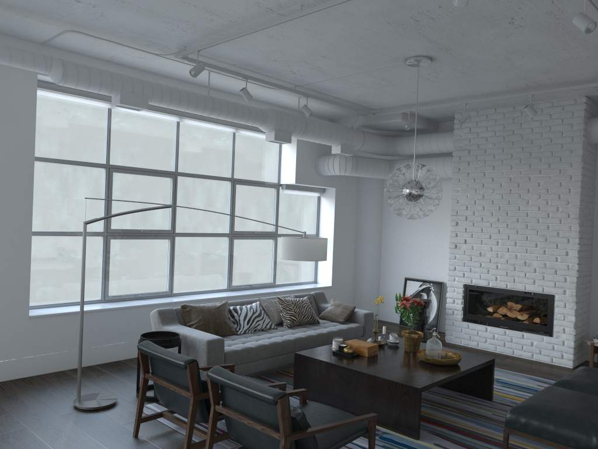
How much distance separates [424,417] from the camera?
14.3 ft

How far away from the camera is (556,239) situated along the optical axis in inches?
247

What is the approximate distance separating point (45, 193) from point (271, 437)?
58.3ft

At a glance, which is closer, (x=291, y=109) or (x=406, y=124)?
(x=406, y=124)

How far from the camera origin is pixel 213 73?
19.0 feet

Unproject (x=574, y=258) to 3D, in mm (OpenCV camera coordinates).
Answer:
(3272, 398, 6140)

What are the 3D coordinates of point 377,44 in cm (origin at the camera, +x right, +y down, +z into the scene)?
(70, -161, 465)

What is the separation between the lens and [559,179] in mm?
6271

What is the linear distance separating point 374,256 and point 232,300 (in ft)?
9.41

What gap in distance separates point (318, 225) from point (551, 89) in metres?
4.05

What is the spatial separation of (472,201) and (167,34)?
4.49m

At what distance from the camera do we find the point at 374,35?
14.5 ft

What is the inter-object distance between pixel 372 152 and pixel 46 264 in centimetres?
1438

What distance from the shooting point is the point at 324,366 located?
4.53 meters

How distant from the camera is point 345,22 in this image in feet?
13.6

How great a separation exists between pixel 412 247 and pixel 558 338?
2.65 meters

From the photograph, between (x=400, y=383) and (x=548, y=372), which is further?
(x=548, y=372)

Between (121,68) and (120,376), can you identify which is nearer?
(120,376)

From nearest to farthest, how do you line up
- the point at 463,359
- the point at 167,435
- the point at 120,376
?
1. the point at 167,435
2. the point at 463,359
3. the point at 120,376

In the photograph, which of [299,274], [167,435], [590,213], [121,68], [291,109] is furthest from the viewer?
[299,274]

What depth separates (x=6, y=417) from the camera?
4026mm

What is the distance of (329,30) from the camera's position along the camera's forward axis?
4.35 meters

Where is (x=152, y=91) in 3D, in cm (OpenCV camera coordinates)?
(-145, -131, 512)
